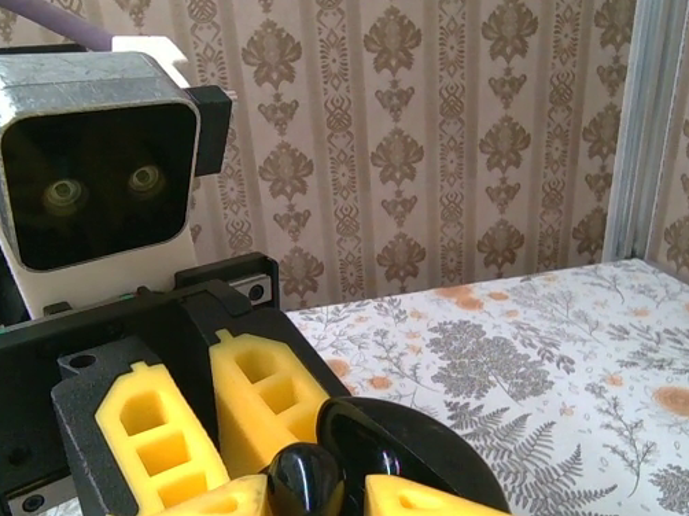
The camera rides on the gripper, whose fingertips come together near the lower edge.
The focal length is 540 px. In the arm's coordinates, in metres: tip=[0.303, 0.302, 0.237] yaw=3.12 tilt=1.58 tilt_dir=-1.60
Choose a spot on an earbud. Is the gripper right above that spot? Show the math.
Earbud: at (306, 478)
Going straight down, the gripper lands at: (322, 503)
Gap right in the image ≈ -0.002 m
Gap up in the image ≈ -0.006 m (measured parallel to the ground, though from here the point appears above the landing spot)
Image right, in the arm's axes = (cos(yaw), sin(yaw)) = (cos(3.12), sin(3.12)) = (-1.000, 0.022)
Image up, in the arm's axes = (-sin(yaw), cos(yaw)) = (-0.022, -1.000)
Move = gap right × image right + gap up × image up = -0.002 × (-1.000, 0.022) + (-0.006) × (-0.022, -1.000) = (0.002, 0.006) m
Goal = tip + move = (0.303, 0.302) + (0.002, 0.006) = (0.305, 0.308) m
Length of the move = √(0.002² + 0.006²) = 0.006 m
Lined up (within 0.02 m)? 0.006 < 0.02, so yes
